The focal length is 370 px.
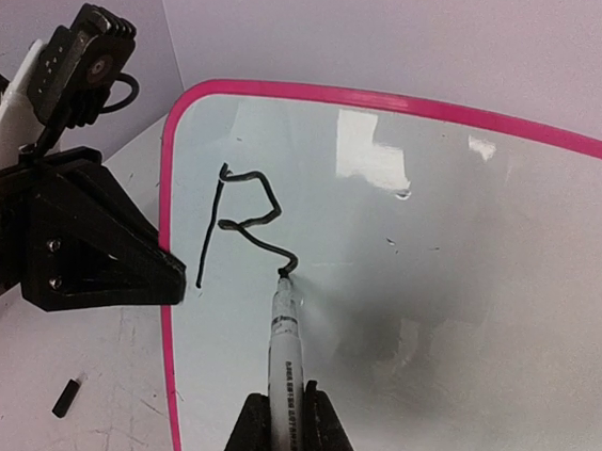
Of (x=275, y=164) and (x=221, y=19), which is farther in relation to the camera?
(x=221, y=19)

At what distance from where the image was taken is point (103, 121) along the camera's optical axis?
1.946 feet

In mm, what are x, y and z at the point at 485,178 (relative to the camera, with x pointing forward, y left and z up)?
(99, -54, 14)

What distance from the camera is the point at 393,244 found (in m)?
0.12

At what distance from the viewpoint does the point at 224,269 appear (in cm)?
14.0

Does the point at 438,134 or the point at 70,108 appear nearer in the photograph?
the point at 438,134

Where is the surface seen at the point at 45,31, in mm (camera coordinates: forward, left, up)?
(420, 394, 304)

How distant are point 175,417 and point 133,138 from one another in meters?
0.62

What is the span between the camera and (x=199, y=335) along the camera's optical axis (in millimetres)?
156

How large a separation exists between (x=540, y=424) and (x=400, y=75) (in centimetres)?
48.1

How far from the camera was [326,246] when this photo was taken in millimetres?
123

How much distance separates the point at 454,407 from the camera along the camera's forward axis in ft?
0.40

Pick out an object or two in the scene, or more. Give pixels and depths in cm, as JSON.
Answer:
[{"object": "marker", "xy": [283, 341], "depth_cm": 10.2}]

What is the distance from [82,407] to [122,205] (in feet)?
0.85

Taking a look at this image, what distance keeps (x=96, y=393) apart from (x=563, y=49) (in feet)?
2.12

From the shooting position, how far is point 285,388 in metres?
0.09

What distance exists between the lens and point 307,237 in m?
0.12

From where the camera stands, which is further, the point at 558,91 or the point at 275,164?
the point at 558,91
